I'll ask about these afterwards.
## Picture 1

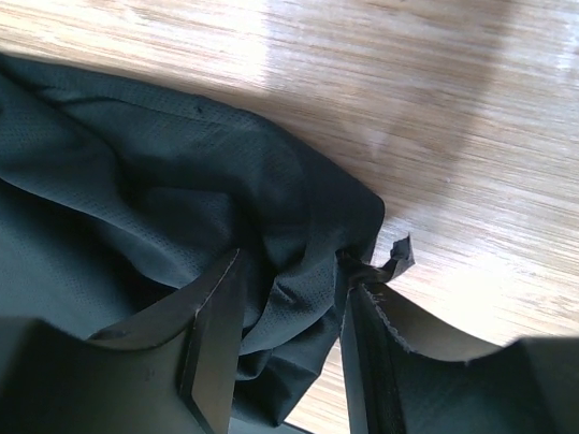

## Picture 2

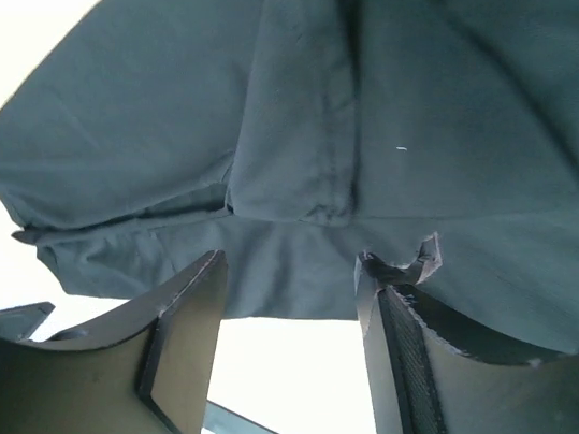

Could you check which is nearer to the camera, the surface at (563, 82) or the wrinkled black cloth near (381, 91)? surface at (563, 82)
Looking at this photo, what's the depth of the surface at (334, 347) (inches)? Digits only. 12.1
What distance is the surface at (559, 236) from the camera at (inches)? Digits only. 6.3
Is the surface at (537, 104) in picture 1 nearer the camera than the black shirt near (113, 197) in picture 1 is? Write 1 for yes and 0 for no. 1
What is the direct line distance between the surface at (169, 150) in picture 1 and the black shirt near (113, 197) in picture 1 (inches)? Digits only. 1.0
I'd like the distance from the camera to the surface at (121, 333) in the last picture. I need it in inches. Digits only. 2.9
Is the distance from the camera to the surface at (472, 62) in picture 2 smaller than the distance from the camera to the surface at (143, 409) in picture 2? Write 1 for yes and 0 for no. 0
